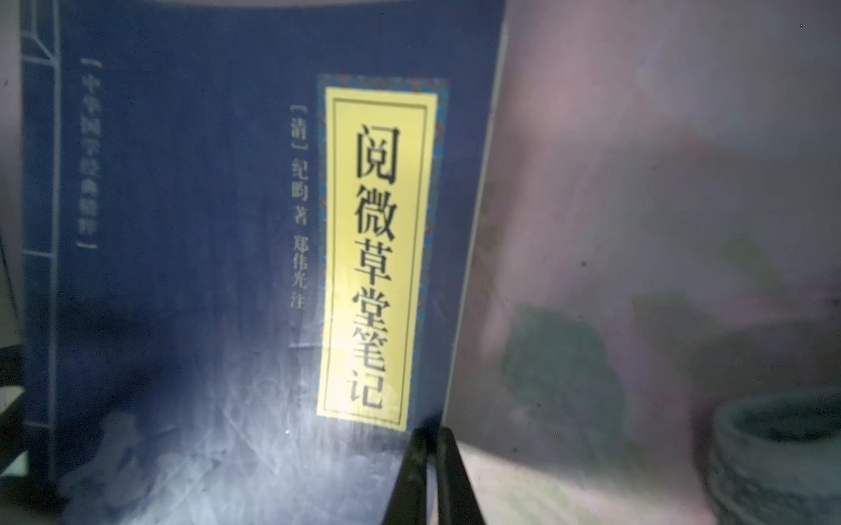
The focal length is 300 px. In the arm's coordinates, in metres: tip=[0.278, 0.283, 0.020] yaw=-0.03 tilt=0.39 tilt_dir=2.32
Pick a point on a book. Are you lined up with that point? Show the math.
Book: at (252, 150)
Spot straight below the gripper: (435, 437)
Offset right in the image ≈ -0.047 m
Offset up in the image ≈ 0.081 m
Image right, in the arm's axes = (cos(yaw), sin(yaw)) = (cos(-0.03), sin(-0.03)) = (1.000, -0.030)
Image up, in the arm's axes = (-sin(yaw), cos(yaw)) = (0.030, 1.000)
Move = offset right · image right + offset up · image up = -0.047 · (1.000, -0.030) + 0.081 · (0.030, 1.000) = (-0.045, 0.082) m
Goal = tip + move = (0.278, 0.283) + (-0.045, 0.082) = (0.233, 0.365) m
Distance to move = √((-0.045)² + 0.082²) = 0.094 m
Lined up (within 0.02 m)? 0.094 ≥ 0.02, so no
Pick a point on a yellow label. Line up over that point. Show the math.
Yellow label: at (378, 124)
Spot straight below the gripper: (435, 437)
Offset right in the image ≈ -0.013 m
Offset up in the image ≈ 0.085 m
Image right, in the arm's axes = (cos(yaw), sin(yaw)) = (cos(-0.03), sin(-0.03)) = (1.000, -0.030)
Image up, in the arm's axes = (-sin(yaw), cos(yaw)) = (0.030, 1.000)
Move = offset right · image right + offset up · image up = -0.013 · (1.000, -0.030) + 0.085 · (0.030, 1.000) = (-0.010, 0.085) m
Goal = tip + move = (0.278, 0.283) + (-0.010, 0.085) = (0.268, 0.368) m
Distance to move = √((-0.010)² + 0.085²) = 0.086 m
Lined up to begin with (within 0.02 m)? 0.086 ≥ 0.02, so no
